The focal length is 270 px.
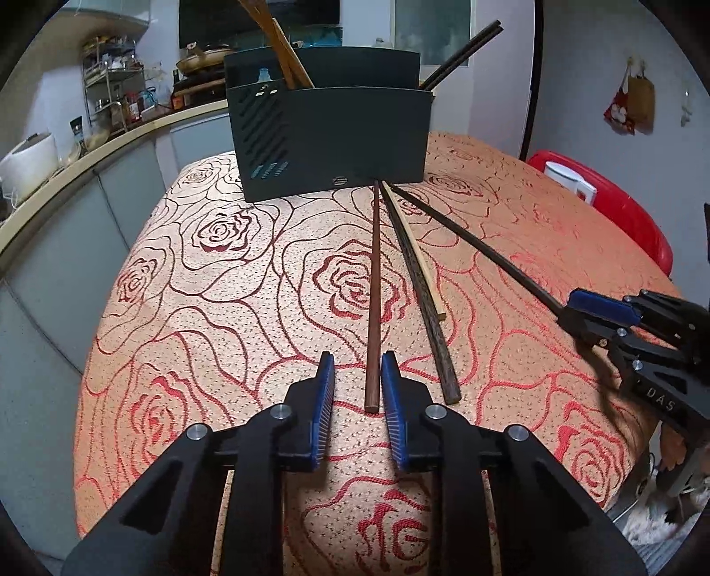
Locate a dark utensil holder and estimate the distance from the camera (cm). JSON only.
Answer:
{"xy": [331, 142], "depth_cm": 24.5}

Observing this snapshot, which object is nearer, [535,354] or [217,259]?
[535,354]

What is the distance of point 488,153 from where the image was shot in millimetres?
449

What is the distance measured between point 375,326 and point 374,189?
0.609 ft

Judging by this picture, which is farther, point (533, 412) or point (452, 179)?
point (452, 179)

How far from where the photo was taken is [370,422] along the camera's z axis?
0.367 feet

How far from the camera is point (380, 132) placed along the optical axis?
0.819ft

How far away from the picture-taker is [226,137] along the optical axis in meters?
0.873

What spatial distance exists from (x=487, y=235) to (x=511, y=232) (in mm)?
33

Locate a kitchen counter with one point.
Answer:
[67,177]

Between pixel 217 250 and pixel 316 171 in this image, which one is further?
pixel 316 171

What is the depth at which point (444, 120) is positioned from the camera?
0.935 metres

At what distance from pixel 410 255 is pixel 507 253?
9.0 centimetres

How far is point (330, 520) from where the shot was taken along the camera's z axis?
8.0 centimetres

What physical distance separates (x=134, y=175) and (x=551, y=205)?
1.122m

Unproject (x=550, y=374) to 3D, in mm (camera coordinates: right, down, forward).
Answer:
(113, 46, 123)

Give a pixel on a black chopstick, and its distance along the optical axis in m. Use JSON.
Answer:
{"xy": [471, 237], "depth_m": 0.211}

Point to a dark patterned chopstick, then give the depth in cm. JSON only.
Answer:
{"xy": [422, 293], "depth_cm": 16.2}

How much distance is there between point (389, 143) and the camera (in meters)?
0.261

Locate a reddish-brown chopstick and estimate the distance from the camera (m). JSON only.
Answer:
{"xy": [374, 293], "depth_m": 0.168}

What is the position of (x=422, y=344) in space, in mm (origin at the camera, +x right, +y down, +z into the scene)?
(37, 27, 142)

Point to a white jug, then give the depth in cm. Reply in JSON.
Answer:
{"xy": [573, 180], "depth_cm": 53.5}

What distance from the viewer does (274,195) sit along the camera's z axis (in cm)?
27.1
